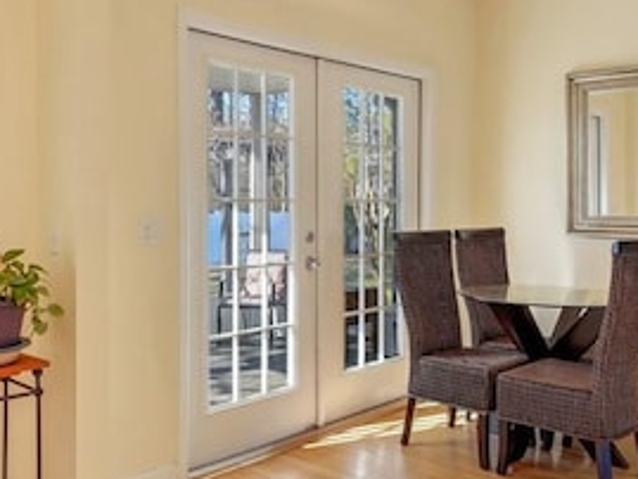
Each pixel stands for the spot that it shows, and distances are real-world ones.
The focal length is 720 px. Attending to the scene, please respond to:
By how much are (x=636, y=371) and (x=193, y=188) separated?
202 centimetres

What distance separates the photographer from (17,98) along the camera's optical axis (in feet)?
8.57

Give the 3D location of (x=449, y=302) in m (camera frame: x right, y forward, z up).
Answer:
(0.68, 3.71, -0.32)

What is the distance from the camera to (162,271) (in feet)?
10.1

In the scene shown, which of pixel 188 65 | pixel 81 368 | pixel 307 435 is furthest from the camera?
pixel 307 435

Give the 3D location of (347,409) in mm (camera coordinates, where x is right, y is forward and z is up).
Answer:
(166, 4061, -934)

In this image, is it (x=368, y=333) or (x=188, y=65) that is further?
(x=368, y=333)

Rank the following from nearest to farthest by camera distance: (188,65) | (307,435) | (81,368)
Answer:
(81,368) < (188,65) < (307,435)

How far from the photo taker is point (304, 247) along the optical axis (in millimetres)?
3711

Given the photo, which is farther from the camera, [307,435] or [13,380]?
[307,435]

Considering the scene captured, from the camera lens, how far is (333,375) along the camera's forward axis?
395 centimetres

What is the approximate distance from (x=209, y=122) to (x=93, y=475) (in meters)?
1.52

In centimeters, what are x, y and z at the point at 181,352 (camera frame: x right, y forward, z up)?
(-59, 317, -48)

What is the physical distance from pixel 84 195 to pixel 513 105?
3.06m

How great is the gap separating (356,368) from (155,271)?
5.01 feet

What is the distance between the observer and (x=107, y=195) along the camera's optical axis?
2551mm

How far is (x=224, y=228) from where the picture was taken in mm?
3355

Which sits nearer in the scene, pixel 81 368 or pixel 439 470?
pixel 81 368

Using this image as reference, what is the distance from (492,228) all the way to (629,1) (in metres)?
1.54

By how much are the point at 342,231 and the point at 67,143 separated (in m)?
1.76

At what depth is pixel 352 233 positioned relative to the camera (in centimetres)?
403

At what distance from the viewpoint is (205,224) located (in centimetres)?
323

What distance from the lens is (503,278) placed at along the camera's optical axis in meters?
4.04
